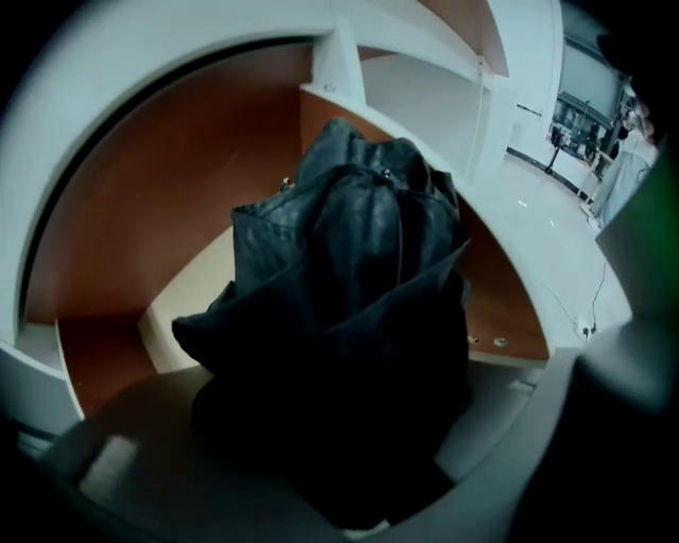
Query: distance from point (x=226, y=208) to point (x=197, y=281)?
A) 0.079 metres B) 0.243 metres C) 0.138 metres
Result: A
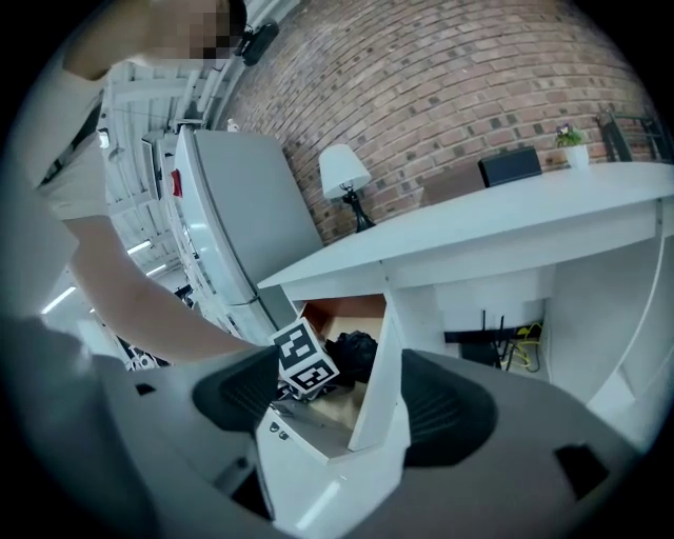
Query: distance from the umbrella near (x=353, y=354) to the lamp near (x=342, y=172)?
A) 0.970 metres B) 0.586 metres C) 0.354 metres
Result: B
